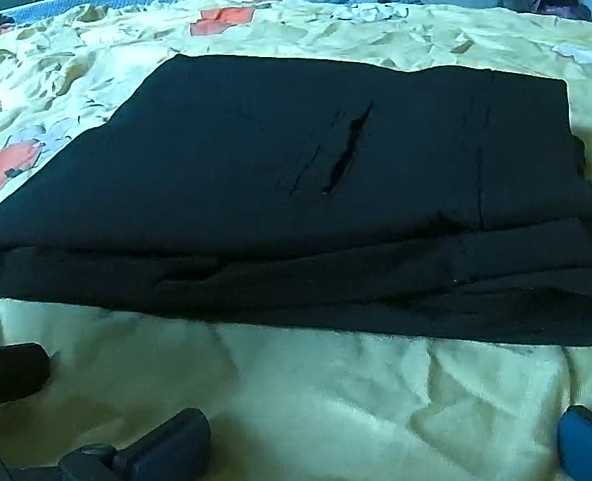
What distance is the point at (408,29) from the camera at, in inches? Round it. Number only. 22
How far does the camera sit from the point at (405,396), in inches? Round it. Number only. 6
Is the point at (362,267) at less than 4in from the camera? No.
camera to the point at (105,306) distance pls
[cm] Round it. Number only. 20
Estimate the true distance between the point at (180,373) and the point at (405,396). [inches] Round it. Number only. 3
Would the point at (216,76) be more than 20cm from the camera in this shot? Yes.
